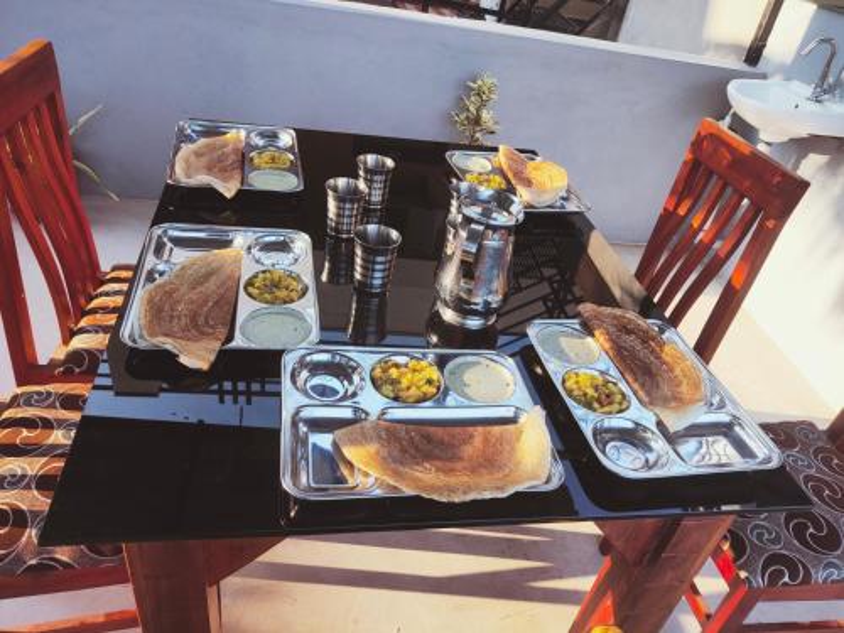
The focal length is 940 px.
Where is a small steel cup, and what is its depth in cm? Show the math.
Location: (375, 257)
Edges: (370, 291), (378, 225)
Size in pixels = sqrt((378 - 370)^2 + (291 - 225)^2) = 66 px
Real size ≈ 9.6 cm
Distance = focal length * real size / size in pixels = 940 * 9.6 / 66 = 136.7 cm
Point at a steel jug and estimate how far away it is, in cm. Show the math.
Location: (476, 257)
Edges: (463, 326), (490, 189)
Size in pixels = sqrt((490 - 463)^2 + (326 - 189)^2) = 140 px
Real size ≈ 19.1 cm
Distance = focal length * real size / size in pixels = 940 * 19.1 / 140 = 128.2 cm
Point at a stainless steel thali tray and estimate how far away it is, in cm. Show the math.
Location: (357, 400)
Edges: (282, 427), (529, 394)
Size in pixels = sqrt((529 - 282)^2 + (427 - 394)^2) = 249 px
Real size ≈ 30.0 cm
Distance = focal length * real size / size in pixels = 940 * 30.0 / 249 = 113.3 cm
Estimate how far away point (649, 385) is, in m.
1.231
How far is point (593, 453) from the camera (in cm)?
114.0
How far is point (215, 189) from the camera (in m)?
1.565
